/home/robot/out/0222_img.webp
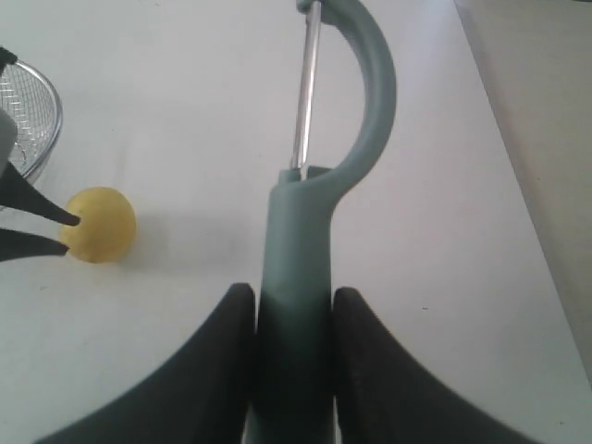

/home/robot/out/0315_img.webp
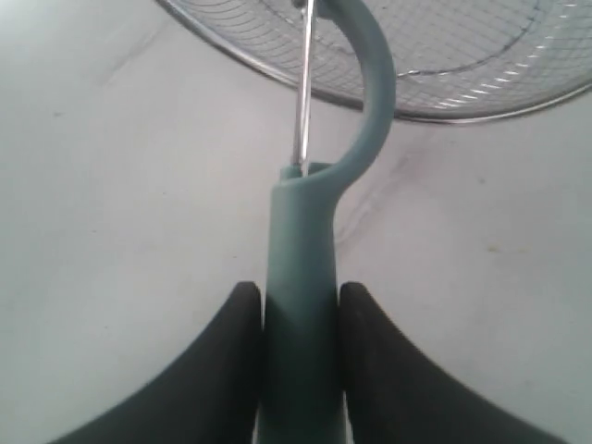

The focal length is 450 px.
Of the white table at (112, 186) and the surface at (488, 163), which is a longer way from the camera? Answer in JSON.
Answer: {"answer": "white table at (112, 186)"}
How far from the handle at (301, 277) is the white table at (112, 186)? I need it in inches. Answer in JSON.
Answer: {"answer_in": 8.3}
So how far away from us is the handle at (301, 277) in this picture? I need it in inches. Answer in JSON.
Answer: {"answer_in": 4.3}
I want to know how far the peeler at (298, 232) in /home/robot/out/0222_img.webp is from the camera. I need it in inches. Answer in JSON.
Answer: {"answer_in": 4.4}
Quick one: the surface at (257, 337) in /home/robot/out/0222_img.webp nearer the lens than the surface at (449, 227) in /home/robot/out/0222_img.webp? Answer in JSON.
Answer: {"answer": true}
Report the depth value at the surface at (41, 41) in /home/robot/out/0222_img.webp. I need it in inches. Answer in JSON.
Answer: {"answer_in": 21.7}
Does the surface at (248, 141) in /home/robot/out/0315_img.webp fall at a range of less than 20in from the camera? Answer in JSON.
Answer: {"answer": true}
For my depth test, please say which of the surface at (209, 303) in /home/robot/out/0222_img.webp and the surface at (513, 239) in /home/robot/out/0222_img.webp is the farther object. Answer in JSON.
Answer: {"answer": "surface at (513, 239) in /home/robot/out/0222_img.webp"}
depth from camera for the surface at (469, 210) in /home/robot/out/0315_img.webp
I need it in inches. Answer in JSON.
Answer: {"answer_in": 9.1}
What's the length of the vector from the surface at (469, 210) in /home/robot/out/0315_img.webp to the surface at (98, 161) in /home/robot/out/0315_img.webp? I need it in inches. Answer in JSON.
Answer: {"answer_in": 8.7}
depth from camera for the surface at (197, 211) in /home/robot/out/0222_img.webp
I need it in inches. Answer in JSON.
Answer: {"answer_in": 17.1}
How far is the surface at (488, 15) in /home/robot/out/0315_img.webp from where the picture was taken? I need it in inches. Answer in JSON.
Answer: {"answer_in": 9.7}
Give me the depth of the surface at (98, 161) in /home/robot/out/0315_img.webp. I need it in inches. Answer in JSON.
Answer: {"answer_in": 11.4}
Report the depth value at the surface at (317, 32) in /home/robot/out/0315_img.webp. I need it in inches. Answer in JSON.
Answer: {"answer_in": 10.5}
